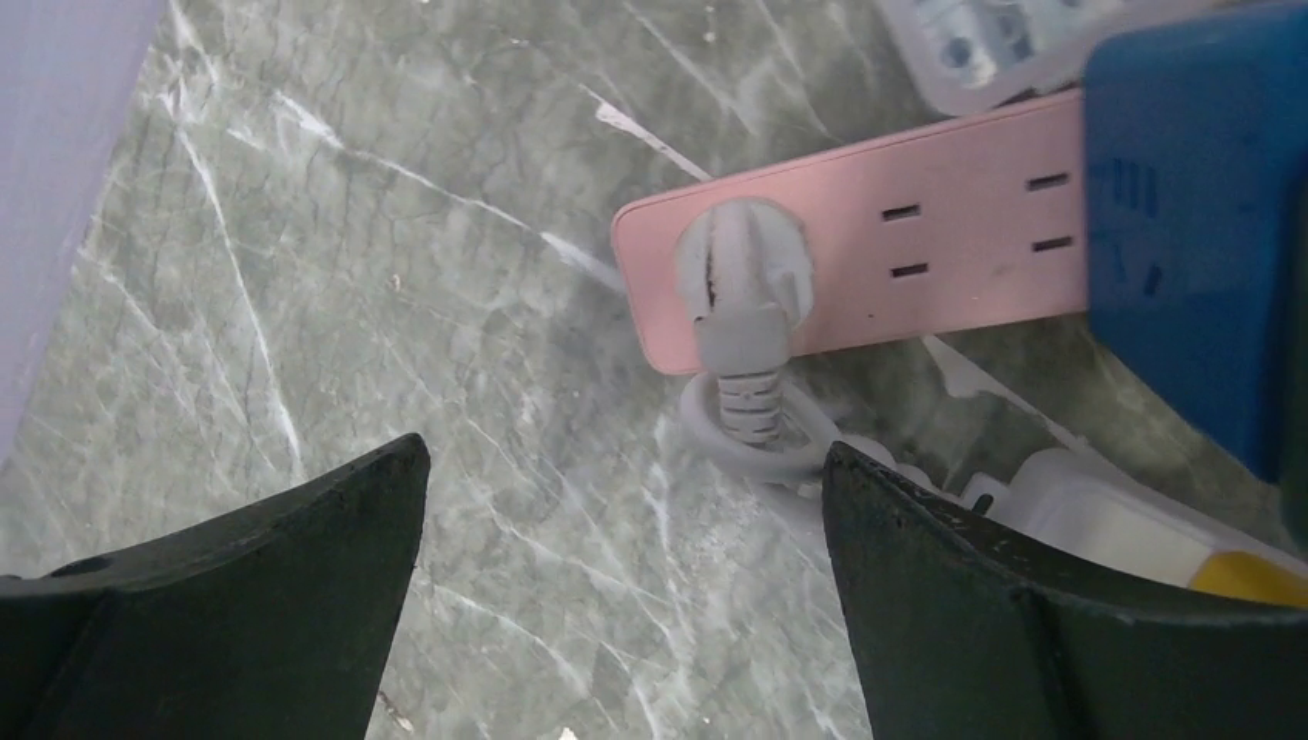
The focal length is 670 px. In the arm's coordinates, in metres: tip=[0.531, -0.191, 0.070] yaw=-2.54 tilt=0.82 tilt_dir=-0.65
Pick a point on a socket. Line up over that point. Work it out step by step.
Socket: at (938, 208)
Where the gripper would land: (687, 414)
Gap right in the picture ~ 0.065 m
Gap up in the picture ~ 0.055 m
Picture right, in the arm's axes = (cos(yaw), sin(yaw)) = (cos(-2.54), sin(-2.54)) = (-0.824, -0.566)
Picture up, in the arm's axes = (-sin(yaw), cos(yaw)) = (0.566, -0.824)
Move = gap right * picture right + gap up * picture up = 0.065 * (-0.824, -0.566) + 0.055 * (0.566, -0.824) = (-0.022, -0.082) m
Target = tip + move = (0.531, -0.191) + (-0.022, -0.082) = (0.509, -0.273) m
Length of the move = sqrt((-0.022)**2 + (-0.082)**2) = 0.085 m
Lined up to begin with (within 0.02 m)? 0.085 >= 0.02, so no
